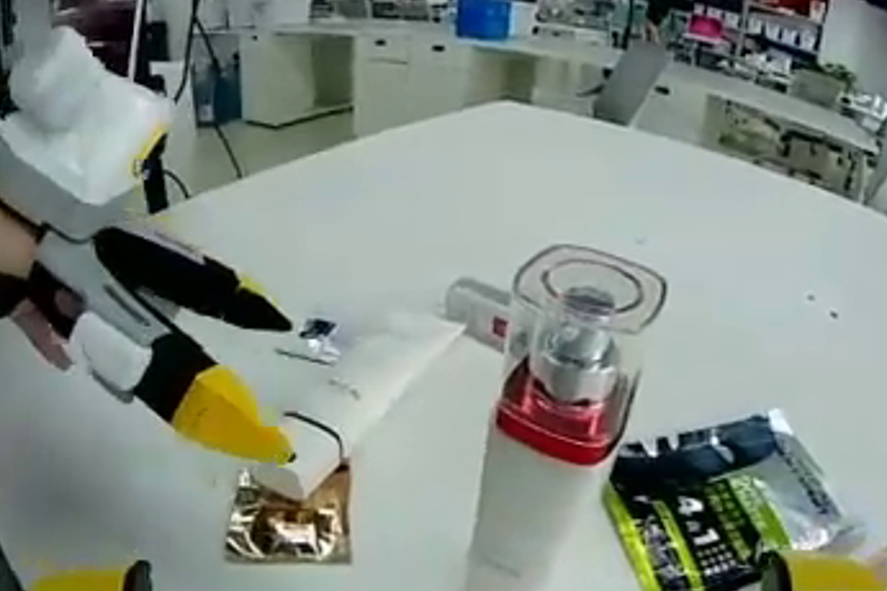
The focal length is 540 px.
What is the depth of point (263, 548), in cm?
23.7
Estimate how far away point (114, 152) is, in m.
0.172
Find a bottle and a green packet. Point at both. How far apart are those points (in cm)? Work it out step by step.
Bottle: pixel (584, 304), depth ≈ 13.8 cm
Green packet: pixel (700, 502), depth ≈ 26.7 cm
Offset in the image plane ≈ 14.6 cm
Depth offset = 26.7 − 13.8 = 12.9 cm
Total distance = √(offset in the image plane² + depth offset²) = √(14.6² + 12.9²) = 19.5 cm
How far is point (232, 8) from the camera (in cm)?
325.0
